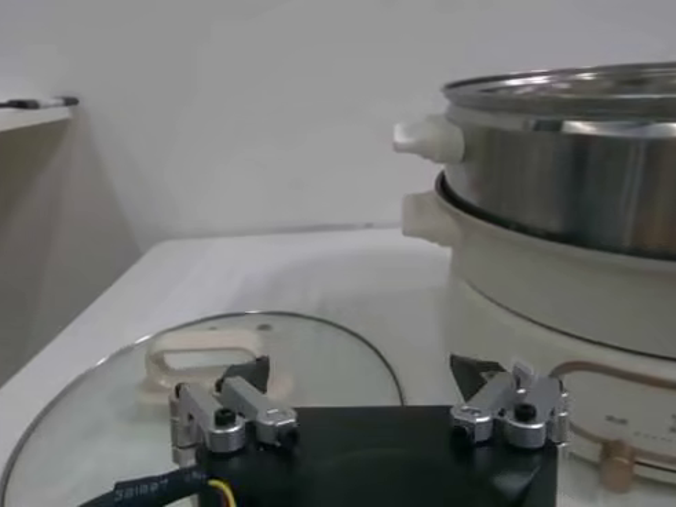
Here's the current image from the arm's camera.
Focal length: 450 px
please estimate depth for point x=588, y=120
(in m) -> Around 0.206 m
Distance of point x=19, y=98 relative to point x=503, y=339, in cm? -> Around 71.3 cm
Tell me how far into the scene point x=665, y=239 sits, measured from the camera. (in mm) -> Around 202 mm
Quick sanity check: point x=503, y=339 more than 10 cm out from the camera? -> Yep
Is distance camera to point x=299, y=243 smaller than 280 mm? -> Nope
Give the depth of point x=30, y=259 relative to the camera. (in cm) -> Around 73.5 cm
